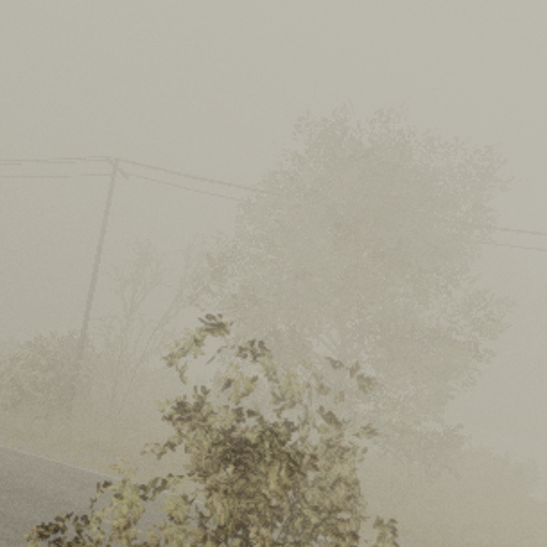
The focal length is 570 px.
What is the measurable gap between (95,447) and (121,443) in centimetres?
105

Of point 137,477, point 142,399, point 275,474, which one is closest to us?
point 275,474

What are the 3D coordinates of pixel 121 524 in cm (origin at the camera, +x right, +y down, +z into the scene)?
(-179, 291, 638)

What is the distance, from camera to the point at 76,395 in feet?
88.9

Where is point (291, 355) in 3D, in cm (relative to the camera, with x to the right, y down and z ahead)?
(44, 311, 2174)

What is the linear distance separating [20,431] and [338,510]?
660 inches

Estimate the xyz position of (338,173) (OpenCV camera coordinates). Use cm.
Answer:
(204, -351, 2122)

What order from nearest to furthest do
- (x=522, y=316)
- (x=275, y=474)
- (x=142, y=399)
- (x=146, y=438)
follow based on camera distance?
(x=275, y=474) → (x=146, y=438) → (x=142, y=399) → (x=522, y=316)

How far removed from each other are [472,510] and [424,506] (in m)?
2.50

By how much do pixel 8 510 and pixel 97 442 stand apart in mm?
8398

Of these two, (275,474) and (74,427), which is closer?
(275,474)

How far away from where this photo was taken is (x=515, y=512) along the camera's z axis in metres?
25.5

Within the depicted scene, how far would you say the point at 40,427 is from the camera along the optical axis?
71.5 feet

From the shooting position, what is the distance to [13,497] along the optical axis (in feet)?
47.8

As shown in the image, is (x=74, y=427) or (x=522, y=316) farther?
(x=522, y=316)

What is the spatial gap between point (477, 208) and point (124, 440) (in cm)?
1639

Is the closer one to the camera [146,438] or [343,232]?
[343,232]

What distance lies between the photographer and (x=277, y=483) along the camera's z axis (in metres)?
6.61

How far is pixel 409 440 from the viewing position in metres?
23.4

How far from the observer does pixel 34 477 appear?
16.4m
